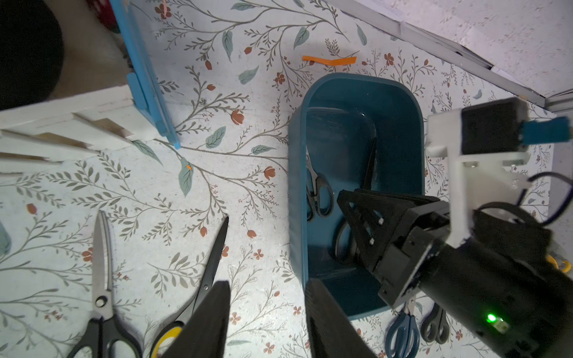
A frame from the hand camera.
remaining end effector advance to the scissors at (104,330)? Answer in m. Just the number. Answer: 0.050
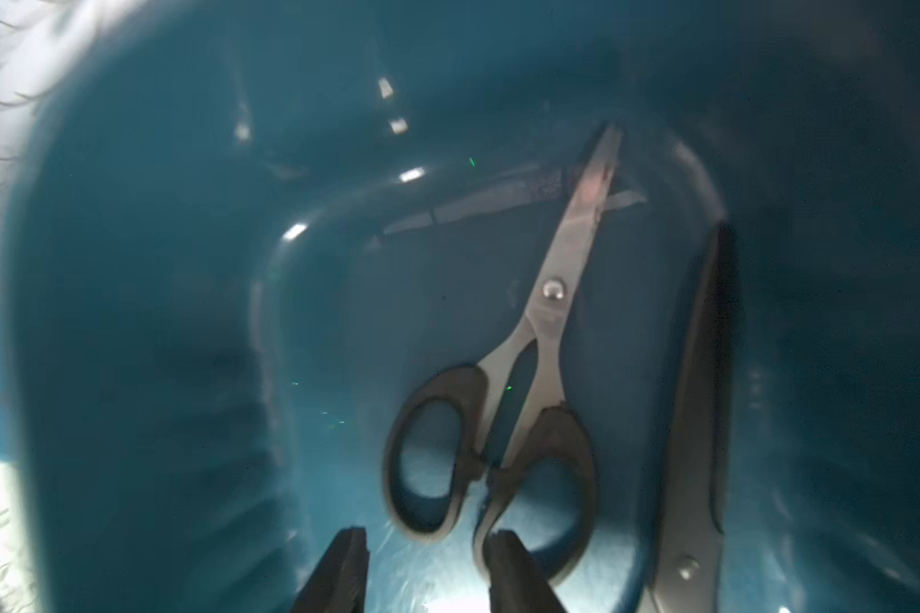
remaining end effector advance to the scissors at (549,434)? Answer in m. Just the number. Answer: 0.026
